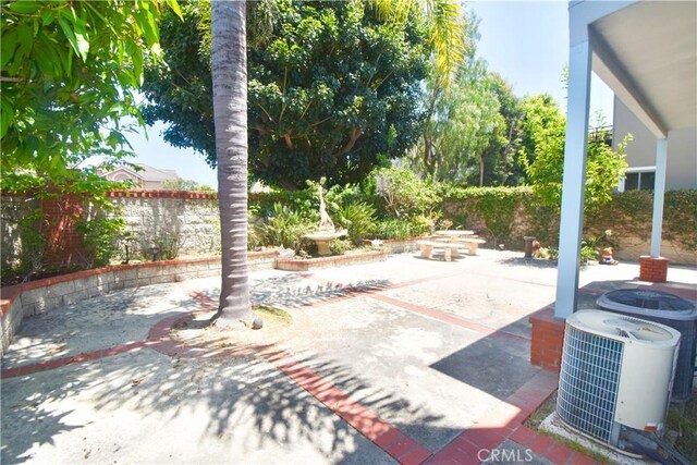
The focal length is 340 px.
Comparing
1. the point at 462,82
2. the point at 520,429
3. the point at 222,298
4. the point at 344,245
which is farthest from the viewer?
the point at 462,82

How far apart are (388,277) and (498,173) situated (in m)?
18.1

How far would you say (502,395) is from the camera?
3189 millimetres

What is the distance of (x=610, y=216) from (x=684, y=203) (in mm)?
1848

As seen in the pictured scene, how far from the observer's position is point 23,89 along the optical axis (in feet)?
6.94

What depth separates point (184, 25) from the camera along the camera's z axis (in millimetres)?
11477

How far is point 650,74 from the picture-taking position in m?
4.53

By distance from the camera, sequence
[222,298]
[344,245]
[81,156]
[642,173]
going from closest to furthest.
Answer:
1. [222,298]
2. [81,156]
3. [344,245]
4. [642,173]

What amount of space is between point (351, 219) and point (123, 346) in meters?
8.30

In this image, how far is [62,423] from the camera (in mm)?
2799

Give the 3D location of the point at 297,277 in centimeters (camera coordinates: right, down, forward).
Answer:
(-127, 112, 845)

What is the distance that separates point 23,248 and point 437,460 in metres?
7.82

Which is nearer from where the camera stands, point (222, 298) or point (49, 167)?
point (49, 167)

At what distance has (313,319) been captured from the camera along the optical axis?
17.5 ft

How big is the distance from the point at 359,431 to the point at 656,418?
207cm

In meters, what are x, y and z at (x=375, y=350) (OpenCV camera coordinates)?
(0.33, 1.47, 4.19)

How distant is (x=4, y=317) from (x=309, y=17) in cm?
1157

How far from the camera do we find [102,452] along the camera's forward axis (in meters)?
2.46

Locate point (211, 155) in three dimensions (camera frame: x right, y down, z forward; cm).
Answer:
(-589, -333, 1448)

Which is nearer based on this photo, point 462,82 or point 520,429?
point 520,429

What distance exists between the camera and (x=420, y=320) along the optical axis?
17.3 feet

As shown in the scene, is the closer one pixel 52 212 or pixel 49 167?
pixel 49 167

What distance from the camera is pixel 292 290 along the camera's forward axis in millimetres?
7164
